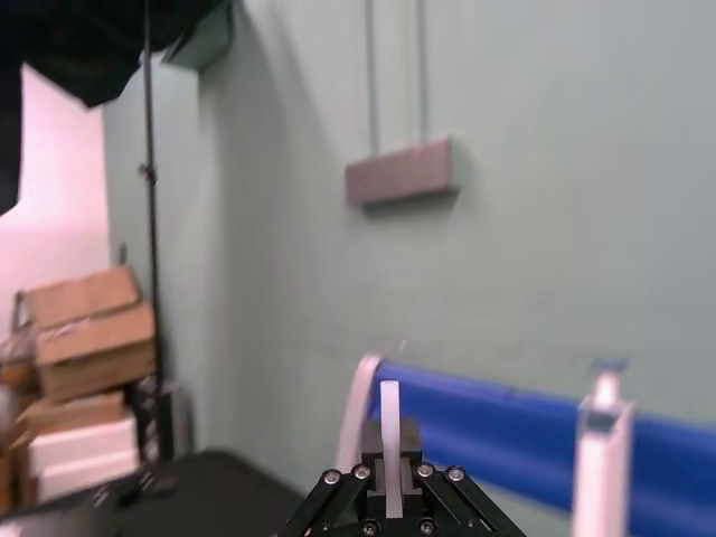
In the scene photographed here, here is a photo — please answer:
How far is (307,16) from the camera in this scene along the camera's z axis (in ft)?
3.520

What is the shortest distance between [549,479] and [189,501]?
58.4cm

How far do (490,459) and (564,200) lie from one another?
46.4cm

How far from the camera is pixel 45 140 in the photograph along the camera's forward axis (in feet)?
7.317

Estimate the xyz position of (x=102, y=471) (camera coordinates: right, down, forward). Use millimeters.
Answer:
(-925, 698, 1552)

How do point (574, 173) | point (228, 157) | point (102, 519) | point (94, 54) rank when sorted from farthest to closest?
point (228, 157)
point (94, 54)
point (574, 173)
point (102, 519)

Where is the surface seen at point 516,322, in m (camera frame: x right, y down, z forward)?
(0.248, 0.076, 0.709)

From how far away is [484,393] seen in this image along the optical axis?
326 millimetres

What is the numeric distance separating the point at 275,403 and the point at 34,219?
182.4 cm

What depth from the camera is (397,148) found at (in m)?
0.880

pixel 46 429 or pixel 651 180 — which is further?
pixel 46 429

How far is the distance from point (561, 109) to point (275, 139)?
77.2 cm

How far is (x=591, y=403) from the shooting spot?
24.9cm

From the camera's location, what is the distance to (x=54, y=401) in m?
1.580

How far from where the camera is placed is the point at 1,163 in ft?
3.480

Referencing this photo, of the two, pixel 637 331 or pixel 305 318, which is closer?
pixel 637 331

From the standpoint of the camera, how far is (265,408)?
129.1 centimetres

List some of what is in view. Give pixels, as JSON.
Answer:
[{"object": "stirring rod", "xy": [388, 408]}]
